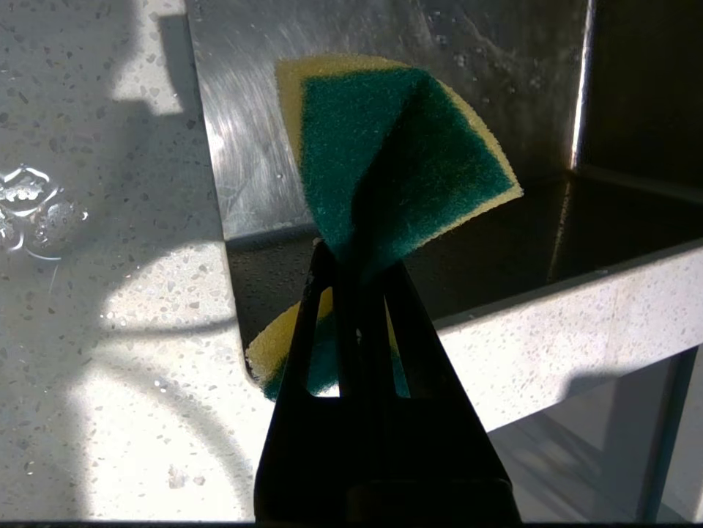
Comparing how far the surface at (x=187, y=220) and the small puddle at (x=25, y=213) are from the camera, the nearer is the small puddle at (x=25, y=213).
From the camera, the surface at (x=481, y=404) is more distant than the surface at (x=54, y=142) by 0.17 metres.
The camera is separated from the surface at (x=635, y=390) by 0.64 metres.
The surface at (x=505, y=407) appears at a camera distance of 0.36 metres.
